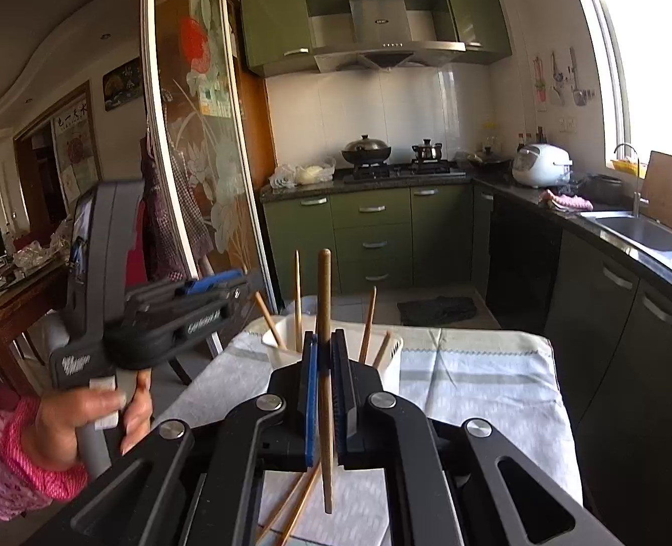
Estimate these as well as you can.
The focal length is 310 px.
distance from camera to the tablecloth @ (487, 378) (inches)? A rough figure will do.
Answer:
Around 16in
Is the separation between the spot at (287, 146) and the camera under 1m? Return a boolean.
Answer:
False
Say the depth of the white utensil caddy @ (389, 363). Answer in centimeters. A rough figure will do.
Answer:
Around 27cm
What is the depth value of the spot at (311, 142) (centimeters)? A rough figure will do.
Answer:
Around 212cm
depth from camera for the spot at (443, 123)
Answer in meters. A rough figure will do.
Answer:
Around 2.01m
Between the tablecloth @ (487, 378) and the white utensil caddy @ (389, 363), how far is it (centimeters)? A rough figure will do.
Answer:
Around 25cm
